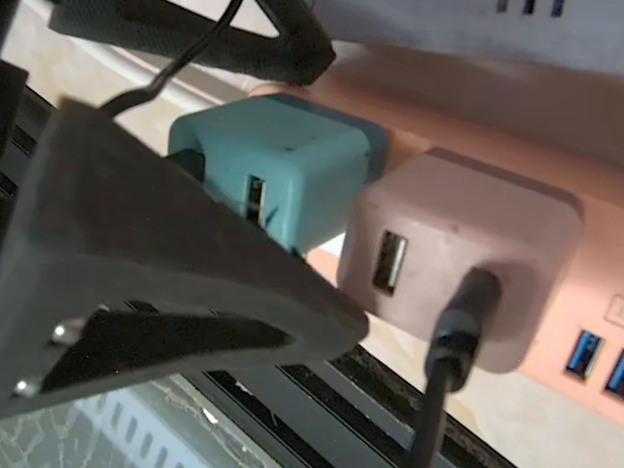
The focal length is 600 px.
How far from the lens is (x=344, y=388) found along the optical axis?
23.8cm

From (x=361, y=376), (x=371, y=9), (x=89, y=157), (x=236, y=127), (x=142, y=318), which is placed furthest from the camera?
(x=361, y=376)

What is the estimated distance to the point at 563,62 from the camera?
5.94 inches

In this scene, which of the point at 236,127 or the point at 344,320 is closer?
the point at 344,320

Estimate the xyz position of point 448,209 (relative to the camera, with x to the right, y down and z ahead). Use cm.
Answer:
(2.8, -0.5, 12.6)

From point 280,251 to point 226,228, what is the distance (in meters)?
0.014

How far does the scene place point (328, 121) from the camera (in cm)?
15.7

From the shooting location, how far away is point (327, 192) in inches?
5.73

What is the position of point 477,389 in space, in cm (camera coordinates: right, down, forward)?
(5.7, 5.0, 21.3)

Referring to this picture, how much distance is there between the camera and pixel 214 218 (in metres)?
0.092

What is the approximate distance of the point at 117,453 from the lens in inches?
12.43

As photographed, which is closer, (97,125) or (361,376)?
(97,125)

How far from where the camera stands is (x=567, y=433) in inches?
7.93

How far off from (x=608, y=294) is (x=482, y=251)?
0.054 metres

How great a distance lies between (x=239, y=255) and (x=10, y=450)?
355 mm

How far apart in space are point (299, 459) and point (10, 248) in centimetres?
20.8

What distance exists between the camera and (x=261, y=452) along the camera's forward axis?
264 millimetres

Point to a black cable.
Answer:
(426, 455)
